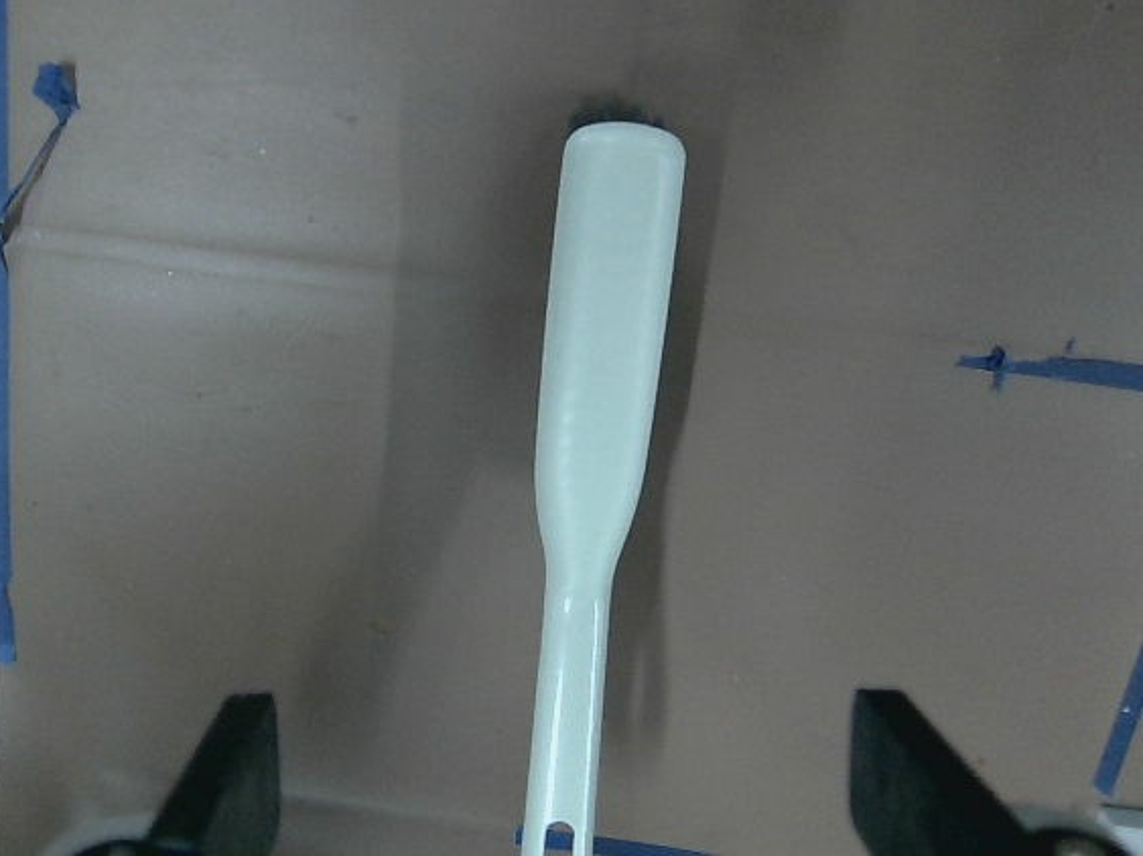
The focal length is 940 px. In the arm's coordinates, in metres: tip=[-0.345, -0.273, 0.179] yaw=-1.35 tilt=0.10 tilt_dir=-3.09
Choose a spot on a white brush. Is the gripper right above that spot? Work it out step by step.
White brush: pixel (622, 167)
Where the gripper would land: (546, 443)
Error right in the image ~ 0.023 m
Error up in the image ~ 0.090 m
Image right, in the arm's axes = (cos(yaw), sin(yaw)) = (cos(-1.35), sin(-1.35)) = (0.219, -0.976)
Image up, in the arm's axes = (-sin(yaw), cos(yaw)) = (0.976, 0.219)
Move = error right * image right + error up * image up = 0.023 * (0.219, -0.976) + 0.090 * (0.976, 0.219) = (0.093, -0.003) m
Target = tip + move = (-0.345, -0.273) + (0.093, -0.003) = (-0.252, -0.276) m
Length of the move = sqrt(0.093**2 + (-0.003)**2) = 0.093 m
Lined up (within 0.02 m)? 0.093 >= 0.02, so no
